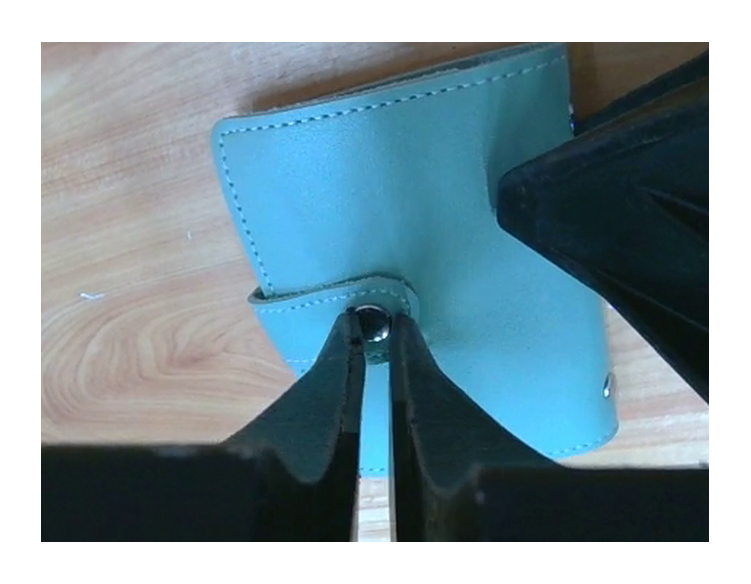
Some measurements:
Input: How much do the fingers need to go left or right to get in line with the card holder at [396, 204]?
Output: 0.004 m right.
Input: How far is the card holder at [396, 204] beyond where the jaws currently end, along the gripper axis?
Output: 0.012 m.
